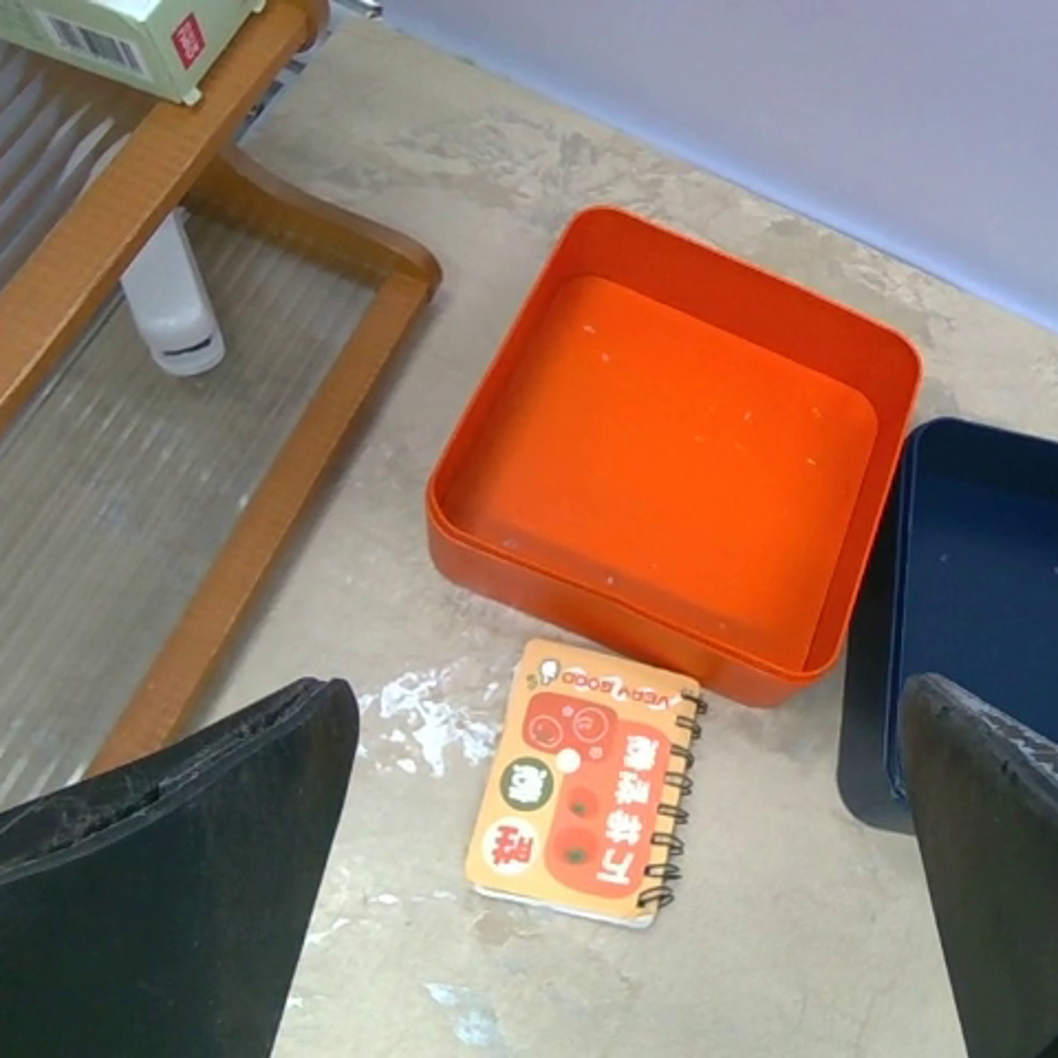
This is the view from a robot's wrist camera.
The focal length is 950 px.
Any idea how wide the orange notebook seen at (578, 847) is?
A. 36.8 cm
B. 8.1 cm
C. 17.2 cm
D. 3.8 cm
B
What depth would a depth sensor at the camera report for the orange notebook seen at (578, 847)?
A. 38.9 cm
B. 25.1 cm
A
